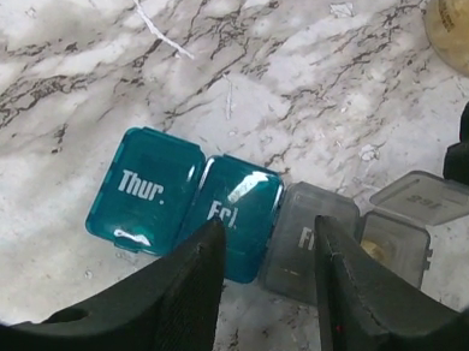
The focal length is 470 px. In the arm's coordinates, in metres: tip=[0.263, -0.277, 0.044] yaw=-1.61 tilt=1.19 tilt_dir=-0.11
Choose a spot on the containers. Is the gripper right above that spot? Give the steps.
Containers: at (241, 208)
Spot straight below the gripper: (266, 231)
Error right in the picture ≈ -0.008 m
Error up in the picture ≈ 0.008 m
Picture right, in the arm's axes = (cos(yaw), sin(yaw)) = (cos(-1.61), sin(-1.61)) = (-0.039, -0.999)
Picture up, in the arm's axes = (-sin(yaw), cos(yaw)) = (0.999, -0.039)
Move = error right × picture right + error up × picture up = -0.008 × (-0.039, -0.999) + 0.008 × (0.999, -0.039) = (0.008, 0.008) m
Goal = tip + move = (0.263, -0.277) + (0.008, 0.008) = (0.271, -0.269) m
Length of the move = √(0.008² + 0.008²) = 0.011 m
Lined up (within 0.02 m)? 0.011 < 0.02, so yes
